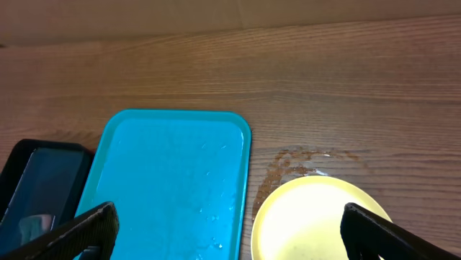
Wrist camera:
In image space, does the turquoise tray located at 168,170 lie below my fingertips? no
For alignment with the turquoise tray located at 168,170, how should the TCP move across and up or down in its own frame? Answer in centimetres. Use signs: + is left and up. (11.0, -17.3)
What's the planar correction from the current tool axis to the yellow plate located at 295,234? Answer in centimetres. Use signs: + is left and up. (-9.4, -20.1)
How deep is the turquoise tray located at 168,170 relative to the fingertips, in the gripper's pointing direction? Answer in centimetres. 28.1
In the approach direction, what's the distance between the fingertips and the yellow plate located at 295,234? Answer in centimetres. 16.7
